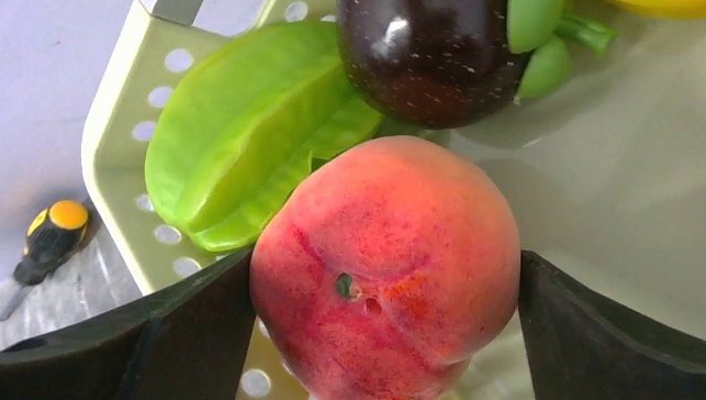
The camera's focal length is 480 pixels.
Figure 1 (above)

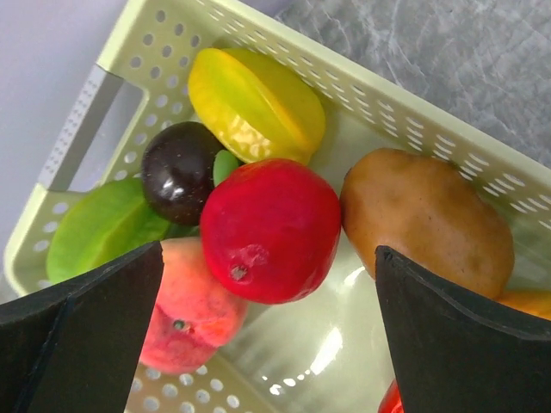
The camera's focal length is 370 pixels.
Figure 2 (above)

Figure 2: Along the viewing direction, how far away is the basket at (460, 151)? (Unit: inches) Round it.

The basket at (460, 151) sits 6 inches from the camera.

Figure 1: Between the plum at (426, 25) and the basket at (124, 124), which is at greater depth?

Seen from the camera, of the plum at (426, 25) and the basket at (124, 124) the further one is the basket.

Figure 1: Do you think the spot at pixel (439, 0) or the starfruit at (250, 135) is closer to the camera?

Between the spot at pixel (439, 0) and the starfruit at (250, 135), the one more in the foreground is the spot at pixel (439, 0).

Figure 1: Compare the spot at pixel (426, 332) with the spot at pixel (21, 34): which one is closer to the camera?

Out of the spot at pixel (426, 332) and the spot at pixel (21, 34), closest to the camera is the spot at pixel (426, 332).

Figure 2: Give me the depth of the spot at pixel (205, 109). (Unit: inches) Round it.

The spot at pixel (205, 109) is at a depth of 9 inches.

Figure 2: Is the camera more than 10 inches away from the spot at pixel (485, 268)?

no

